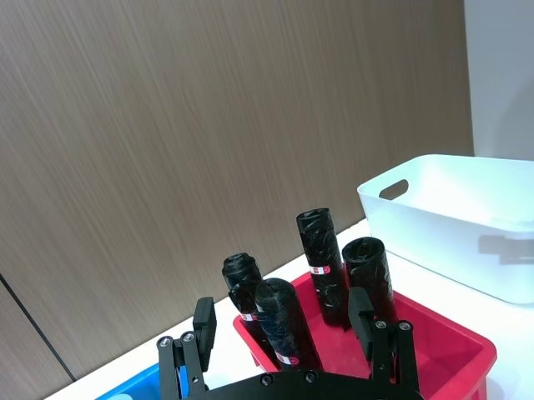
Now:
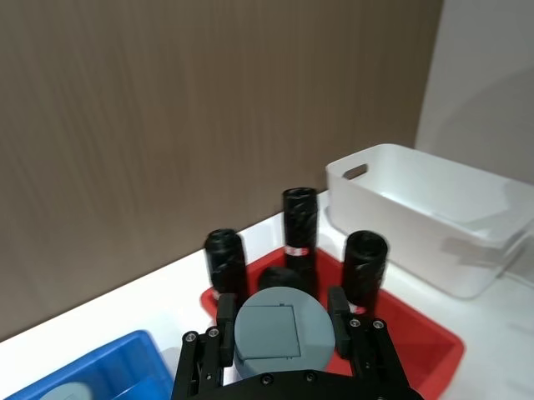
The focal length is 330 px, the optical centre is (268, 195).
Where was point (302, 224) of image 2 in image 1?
[317, 243]
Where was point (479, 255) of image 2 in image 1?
[518, 250]
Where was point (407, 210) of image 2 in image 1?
[435, 215]
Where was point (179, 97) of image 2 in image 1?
[207, 151]
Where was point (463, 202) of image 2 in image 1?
[521, 200]
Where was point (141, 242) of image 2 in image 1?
[194, 280]
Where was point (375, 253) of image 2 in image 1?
[369, 255]
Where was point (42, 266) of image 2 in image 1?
[115, 306]
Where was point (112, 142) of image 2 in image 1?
[157, 197]
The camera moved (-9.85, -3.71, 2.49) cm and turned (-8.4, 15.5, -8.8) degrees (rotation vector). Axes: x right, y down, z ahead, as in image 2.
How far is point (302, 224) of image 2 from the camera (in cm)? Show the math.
In image 1: (317, 243)
Lens distortion: small
Corrected for the turn = (317, 243) rotated by (8.4, -15.5, 8.8) degrees = (223, 194)
Disparity in x = 223 - 302 = -79 px
Pixels from centre = 223 - 268 = -45 px
Depth = (focal length * move right - pixels from centre * move ahead) / disparity = (330 * (-9.85) - (-45) * 2.49) / (-79) = (-3250.5 - (-112.05)) / (-79) = -3138.45 / (-79) = 39.7 cm
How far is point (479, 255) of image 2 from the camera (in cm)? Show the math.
In image 1: (518, 250)
Lens distortion: small
Corrected for the turn = (518, 250) rotated by (8.4, -15.5, 8.8) degrees = (390, 222)
Disparity in x = 390 - 479 = -89 px
Pixels from centre = 390 - 268 = 122 px
Depth = (focal length * move right - pixels from centre * move ahead) / disparity = (330 * (-9.85) - 122 * 2.49) / (-89) = (-3250.5 - 303.78) / (-89) = -3554.28 / (-89) = 39.9 cm
